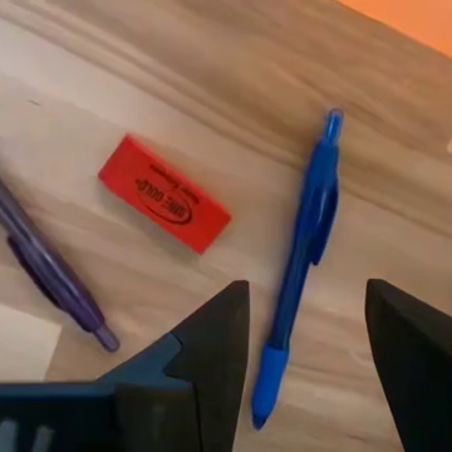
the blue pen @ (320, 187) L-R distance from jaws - Right: 7 mm
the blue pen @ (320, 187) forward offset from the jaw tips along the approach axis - 57 mm
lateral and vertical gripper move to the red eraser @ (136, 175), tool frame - Left: 62 mm, up: 21 mm
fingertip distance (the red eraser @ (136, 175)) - 84 mm
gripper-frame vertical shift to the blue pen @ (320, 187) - Up: 15 mm
